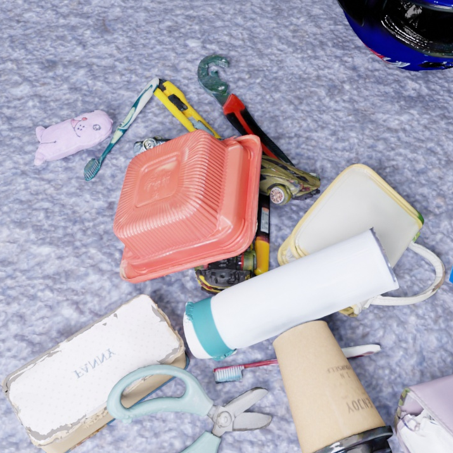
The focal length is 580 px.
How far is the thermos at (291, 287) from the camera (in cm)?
60.4
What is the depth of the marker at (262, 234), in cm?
71.8
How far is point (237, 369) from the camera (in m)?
0.622
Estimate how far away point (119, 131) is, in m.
0.780
